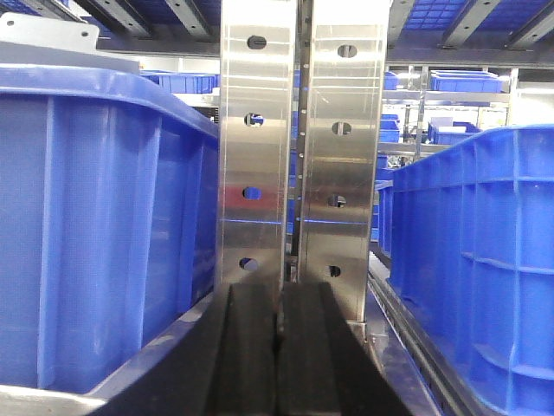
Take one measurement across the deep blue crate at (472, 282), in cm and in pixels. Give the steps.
Actual span ≈ 16.4 cm
Opposite edges: (472, 138), (472, 388)
Span in pixels = 388 - 138 = 250 px
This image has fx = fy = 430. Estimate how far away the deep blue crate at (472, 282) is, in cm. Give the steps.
Depth = focal length × actual span / span in pixels = 430 × 16.4 / 250 = 28.2 cm
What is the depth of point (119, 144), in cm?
23.7
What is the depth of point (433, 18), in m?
0.902
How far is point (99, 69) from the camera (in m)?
0.215
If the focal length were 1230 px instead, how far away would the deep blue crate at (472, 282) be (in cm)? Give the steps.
Depth = focal length × actual span / span in pixels = 1230 × 16.4 / 250 = 80.7 cm
